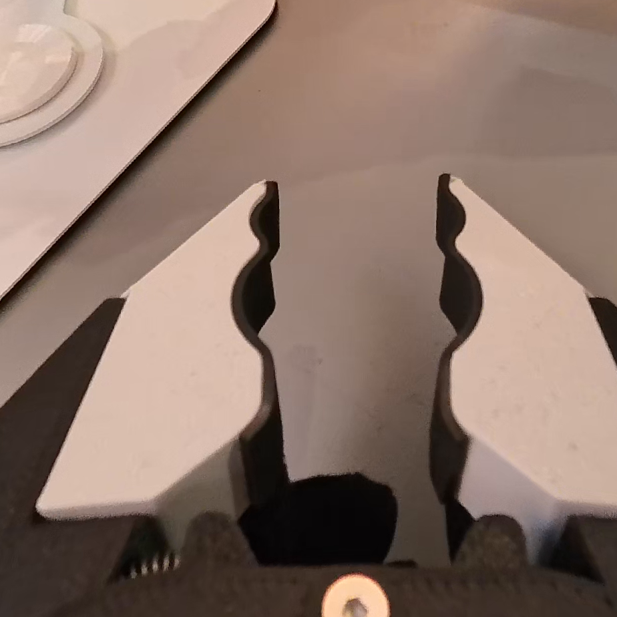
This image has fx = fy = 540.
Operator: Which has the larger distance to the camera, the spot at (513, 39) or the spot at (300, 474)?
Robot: The spot at (513, 39).
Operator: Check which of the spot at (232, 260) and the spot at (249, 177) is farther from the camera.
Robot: The spot at (249, 177).
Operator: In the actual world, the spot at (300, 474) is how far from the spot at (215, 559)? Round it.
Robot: 11 cm.
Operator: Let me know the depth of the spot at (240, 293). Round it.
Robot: 10 cm.
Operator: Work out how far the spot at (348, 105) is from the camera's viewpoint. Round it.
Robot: 22 cm.
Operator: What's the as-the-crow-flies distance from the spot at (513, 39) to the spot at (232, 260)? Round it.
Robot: 19 cm.
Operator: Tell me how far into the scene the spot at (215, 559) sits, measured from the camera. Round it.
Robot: 6 cm.
